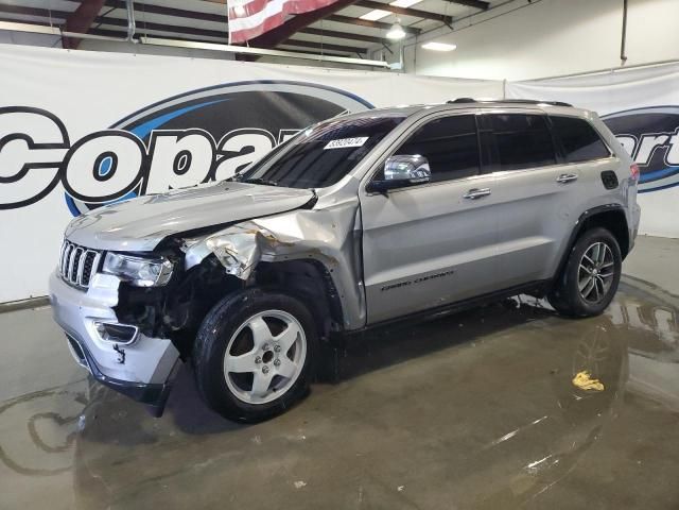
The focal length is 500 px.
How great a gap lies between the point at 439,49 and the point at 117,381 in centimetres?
1338

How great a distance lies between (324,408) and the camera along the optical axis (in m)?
2.93

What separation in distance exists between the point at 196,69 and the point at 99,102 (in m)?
1.21

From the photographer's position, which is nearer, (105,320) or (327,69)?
(105,320)

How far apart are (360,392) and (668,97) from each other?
712 cm

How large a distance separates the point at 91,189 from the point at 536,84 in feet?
24.4

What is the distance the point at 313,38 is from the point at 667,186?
10.5 m

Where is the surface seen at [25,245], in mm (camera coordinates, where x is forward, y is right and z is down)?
(5305, -3305, -95)

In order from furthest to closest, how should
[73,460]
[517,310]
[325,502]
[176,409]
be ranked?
[517,310]
[176,409]
[73,460]
[325,502]

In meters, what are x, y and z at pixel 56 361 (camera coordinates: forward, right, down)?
(3.79, -2.13, 0.80)

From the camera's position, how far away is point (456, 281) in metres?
3.33

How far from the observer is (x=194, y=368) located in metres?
2.55

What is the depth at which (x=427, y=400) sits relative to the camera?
9.80 feet

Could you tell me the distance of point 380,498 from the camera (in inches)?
85.0

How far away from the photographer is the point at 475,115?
349 centimetres

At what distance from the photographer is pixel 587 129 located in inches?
158

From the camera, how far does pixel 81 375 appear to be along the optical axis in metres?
3.54

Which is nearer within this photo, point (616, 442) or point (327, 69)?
point (616, 442)

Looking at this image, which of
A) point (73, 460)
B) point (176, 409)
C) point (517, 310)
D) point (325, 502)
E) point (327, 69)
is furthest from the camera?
point (327, 69)

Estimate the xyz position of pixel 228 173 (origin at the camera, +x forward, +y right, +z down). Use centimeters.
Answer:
(640, -141, -103)

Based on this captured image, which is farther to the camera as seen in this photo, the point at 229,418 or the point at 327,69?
the point at 327,69

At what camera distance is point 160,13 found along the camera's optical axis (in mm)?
11359

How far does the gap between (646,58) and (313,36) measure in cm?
859
